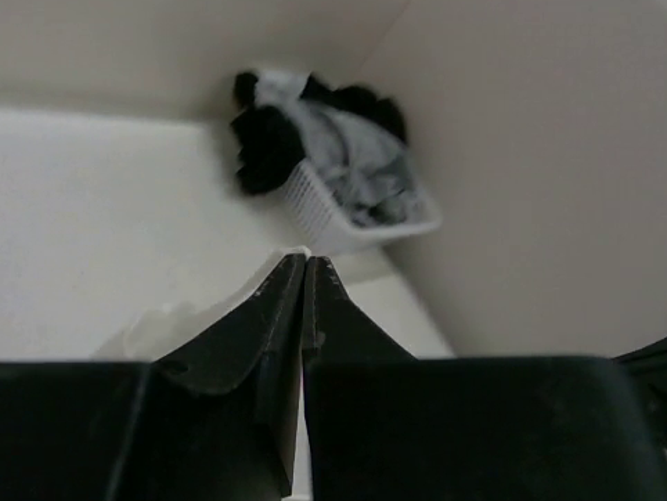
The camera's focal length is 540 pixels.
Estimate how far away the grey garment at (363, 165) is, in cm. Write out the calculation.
Actual size ≈ 32.6 cm
Opposite edges: (288, 74), (409, 221)
Size in pixels = √((409 - 288)² + (221 - 74)²) = 190 px
Distance from the camera = focal length · actual size / size in pixels = 540 · 32.6 / 190 = 92.7 cm
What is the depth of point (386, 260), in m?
0.934
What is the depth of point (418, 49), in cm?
93.4
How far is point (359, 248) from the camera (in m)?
0.883
